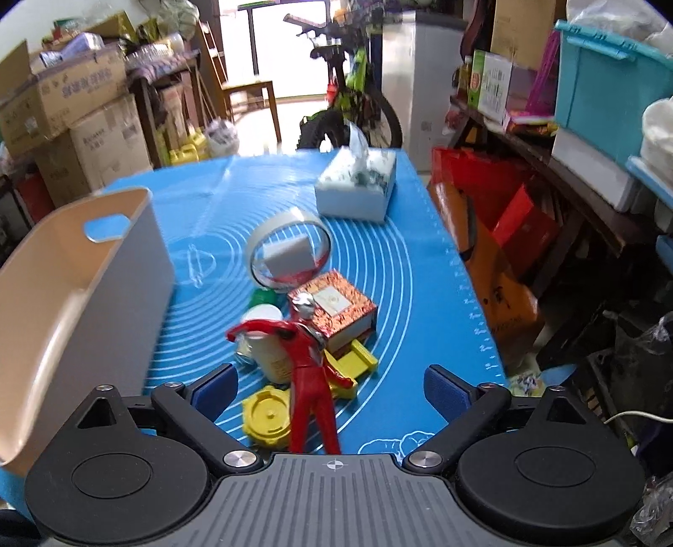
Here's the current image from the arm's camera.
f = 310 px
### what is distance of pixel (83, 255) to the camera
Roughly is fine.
31 centimetres

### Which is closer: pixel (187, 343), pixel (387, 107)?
pixel (187, 343)

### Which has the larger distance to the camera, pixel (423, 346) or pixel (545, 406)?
pixel (423, 346)

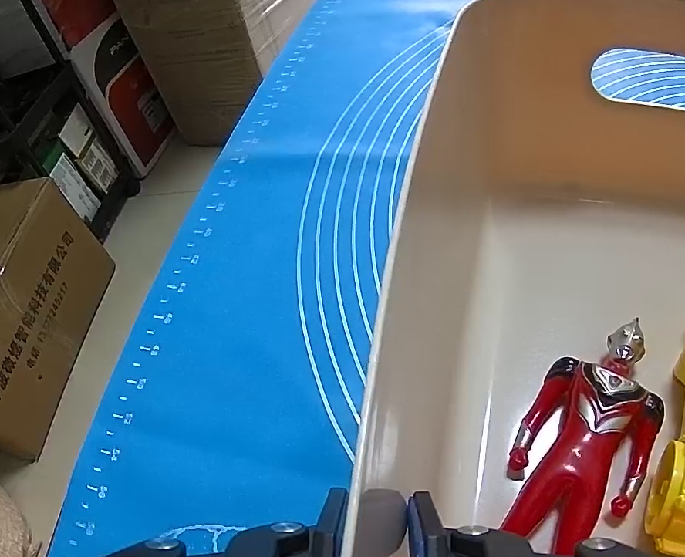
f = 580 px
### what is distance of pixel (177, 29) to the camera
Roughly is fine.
90 centimetres

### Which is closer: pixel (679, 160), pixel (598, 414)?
pixel (598, 414)

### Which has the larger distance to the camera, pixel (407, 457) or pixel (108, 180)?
pixel (108, 180)

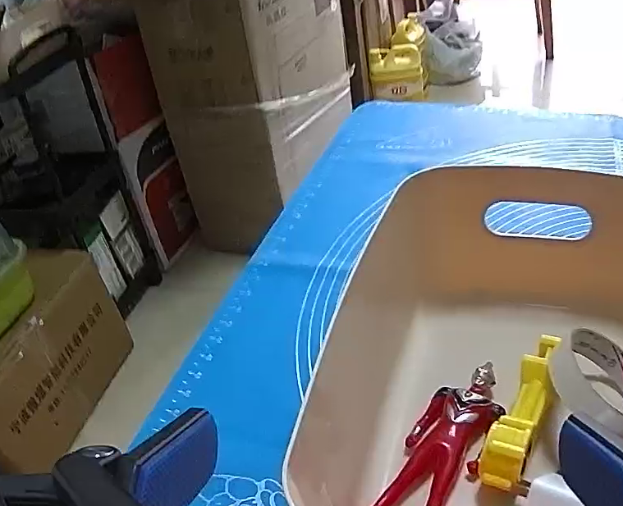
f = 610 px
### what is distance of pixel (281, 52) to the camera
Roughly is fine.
111 centimetres

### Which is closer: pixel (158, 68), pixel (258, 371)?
pixel (258, 371)

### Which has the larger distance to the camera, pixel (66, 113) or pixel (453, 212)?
pixel (66, 113)

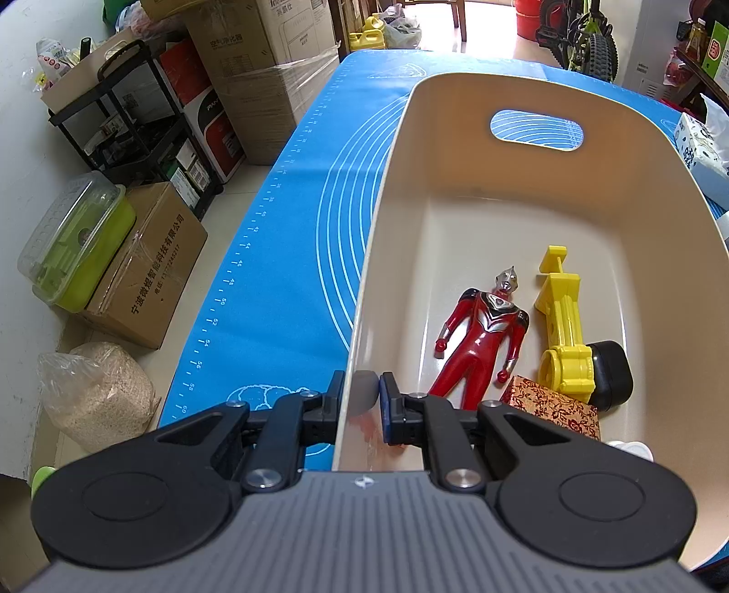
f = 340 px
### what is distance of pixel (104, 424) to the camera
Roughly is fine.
56 centimetres

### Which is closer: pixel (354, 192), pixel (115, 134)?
pixel (354, 192)

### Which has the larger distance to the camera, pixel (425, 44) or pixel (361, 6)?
pixel (425, 44)

